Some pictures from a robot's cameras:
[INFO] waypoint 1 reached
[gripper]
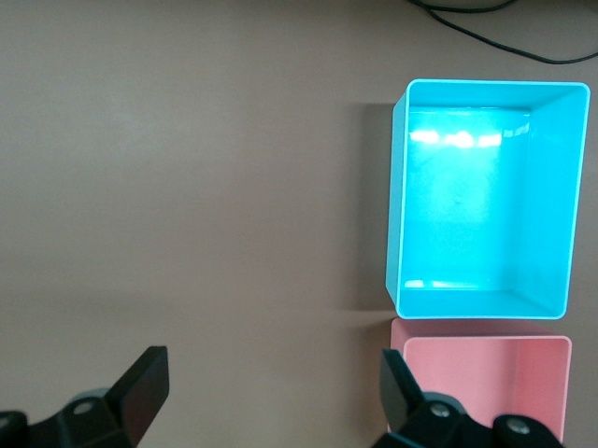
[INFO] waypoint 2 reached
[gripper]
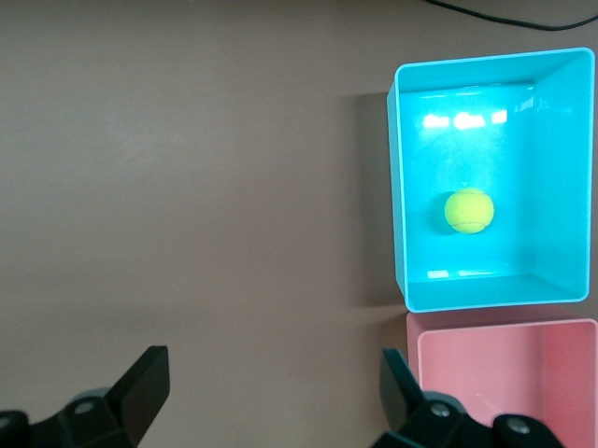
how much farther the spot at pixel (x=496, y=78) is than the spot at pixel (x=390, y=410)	0.382m
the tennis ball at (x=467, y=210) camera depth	0.509m
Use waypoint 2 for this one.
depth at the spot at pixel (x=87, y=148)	0.567m
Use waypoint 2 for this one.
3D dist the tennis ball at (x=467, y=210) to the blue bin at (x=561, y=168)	0.137m
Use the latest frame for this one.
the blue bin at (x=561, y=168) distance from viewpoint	0.493m
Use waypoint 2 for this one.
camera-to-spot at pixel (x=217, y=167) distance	0.564m
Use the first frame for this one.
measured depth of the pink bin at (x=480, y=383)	0.615m
